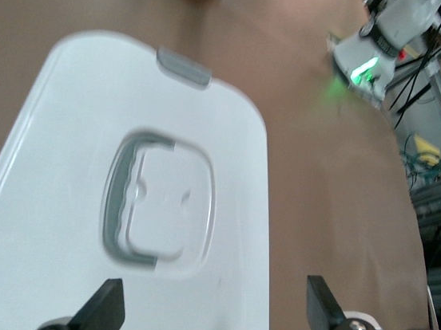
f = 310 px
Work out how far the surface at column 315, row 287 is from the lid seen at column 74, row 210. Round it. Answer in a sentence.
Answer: The surface at column 315, row 287 and the lid seen at column 74, row 210 sit about 0.18 m from each other.
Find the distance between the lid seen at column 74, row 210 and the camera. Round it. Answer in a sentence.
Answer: The camera sees the lid seen at column 74, row 210 at a depth of 0.24 m.
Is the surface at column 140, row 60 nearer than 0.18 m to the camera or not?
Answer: Nope
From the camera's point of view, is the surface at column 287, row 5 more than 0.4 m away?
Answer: Yep
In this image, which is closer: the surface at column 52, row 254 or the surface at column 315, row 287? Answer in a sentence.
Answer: Out of the surface at column 52, row 254 and the surface at column 315, row 287, closest to the camera is the surface at column 315, row 287.
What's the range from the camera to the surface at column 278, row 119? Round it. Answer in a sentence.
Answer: The surface at column 278, row 119 lies at roughly 0.65 m from the camera.
